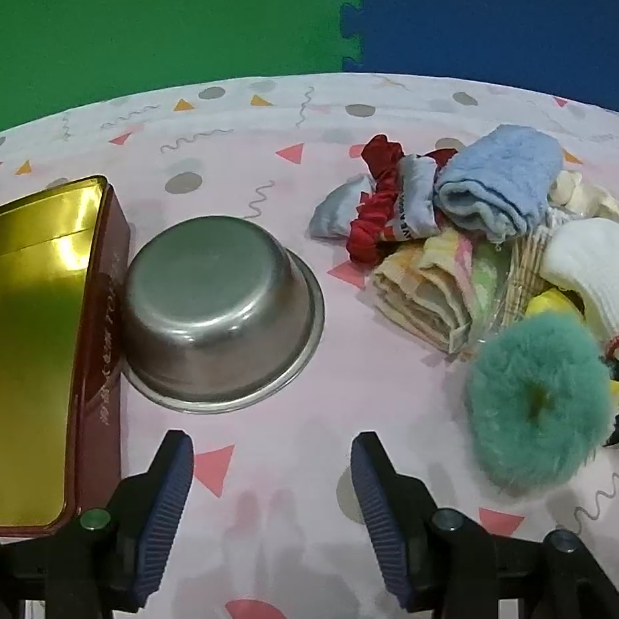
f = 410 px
Query: Would the steel bowl at (214,313) get closer to the centre if the camera's view shifted right?
Result: no
Query: With pixel x increasing to the right, is the steel bowl at (214,313)'s x-coordinate minus the image centre's x negative or positive?
Result: negative
